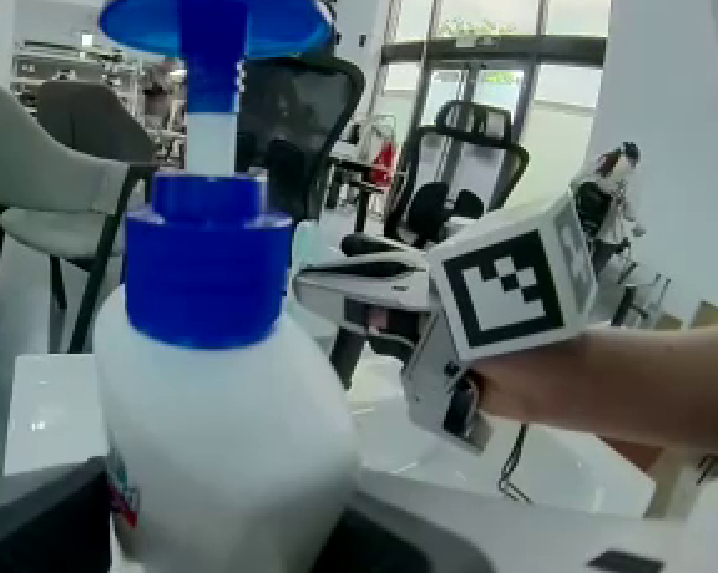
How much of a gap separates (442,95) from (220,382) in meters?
5.570

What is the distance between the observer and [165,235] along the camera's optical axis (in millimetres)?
61

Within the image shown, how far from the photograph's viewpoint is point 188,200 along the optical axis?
62mm

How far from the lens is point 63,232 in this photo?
632 mm

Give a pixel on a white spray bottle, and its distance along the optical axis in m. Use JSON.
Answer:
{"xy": [213, 484], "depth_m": 0.061}

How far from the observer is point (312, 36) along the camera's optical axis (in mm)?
75

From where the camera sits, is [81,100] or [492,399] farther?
[81,100]

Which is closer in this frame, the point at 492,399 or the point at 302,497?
the point at 302,497

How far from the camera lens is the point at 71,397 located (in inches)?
9.93

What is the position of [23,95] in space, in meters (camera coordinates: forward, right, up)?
(3.175, -4.086, 2.621)

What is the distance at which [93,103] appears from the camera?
795 mm

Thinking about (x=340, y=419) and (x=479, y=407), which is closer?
(x=340, y=419)

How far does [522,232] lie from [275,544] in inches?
6.99

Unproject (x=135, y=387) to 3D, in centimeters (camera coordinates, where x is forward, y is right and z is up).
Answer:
(6.3, -4.2, -2.1)

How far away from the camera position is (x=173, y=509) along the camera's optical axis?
0.063m

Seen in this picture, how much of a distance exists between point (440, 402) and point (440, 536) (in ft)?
0.657

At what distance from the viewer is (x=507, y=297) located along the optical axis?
0.683 feet

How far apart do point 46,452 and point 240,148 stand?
1.112m
